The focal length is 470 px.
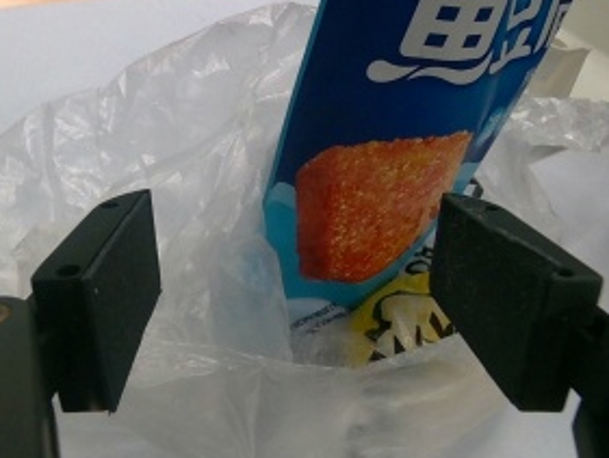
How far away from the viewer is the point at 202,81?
0.234 metres

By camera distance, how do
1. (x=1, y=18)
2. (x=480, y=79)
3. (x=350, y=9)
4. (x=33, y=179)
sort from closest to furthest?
(x=350, y=9)
(x=480, y=79)
(x=33, y=179)
(x=1, y=18)

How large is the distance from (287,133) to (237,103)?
0.300 ft

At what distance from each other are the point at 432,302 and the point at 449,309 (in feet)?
0.407

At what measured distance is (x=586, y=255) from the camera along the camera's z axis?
326 mm

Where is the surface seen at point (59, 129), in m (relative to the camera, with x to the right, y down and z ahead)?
(-0.122, -0.050, 0.225)

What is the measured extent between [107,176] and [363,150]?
13.6 centimetres

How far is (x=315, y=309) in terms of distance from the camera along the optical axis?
0.221 metres

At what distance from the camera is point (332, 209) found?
0.178 meters

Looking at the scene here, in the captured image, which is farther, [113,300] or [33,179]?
[33,179]

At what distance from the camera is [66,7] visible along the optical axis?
36.1cm

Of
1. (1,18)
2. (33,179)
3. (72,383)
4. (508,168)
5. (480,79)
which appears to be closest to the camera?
(72,383)

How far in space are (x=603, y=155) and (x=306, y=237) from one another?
35.3cm

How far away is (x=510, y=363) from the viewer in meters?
0.086

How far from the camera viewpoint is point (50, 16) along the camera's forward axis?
34.7 cm

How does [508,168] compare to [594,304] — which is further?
[508,168]

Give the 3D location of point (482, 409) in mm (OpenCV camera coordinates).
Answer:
(81, 82, 221)

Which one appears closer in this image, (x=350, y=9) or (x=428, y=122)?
(x=350, y=9)

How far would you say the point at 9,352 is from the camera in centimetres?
5.9

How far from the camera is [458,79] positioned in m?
0.152

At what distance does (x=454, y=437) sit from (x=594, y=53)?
1.721 ft

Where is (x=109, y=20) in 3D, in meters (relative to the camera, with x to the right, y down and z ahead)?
(-0.155, -0.166, 0.363)
